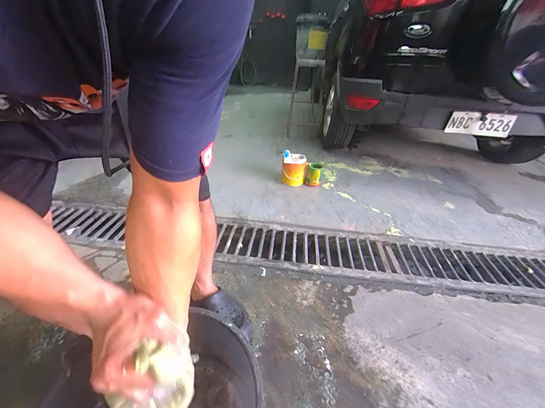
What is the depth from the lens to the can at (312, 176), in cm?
152.9
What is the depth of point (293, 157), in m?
1.45
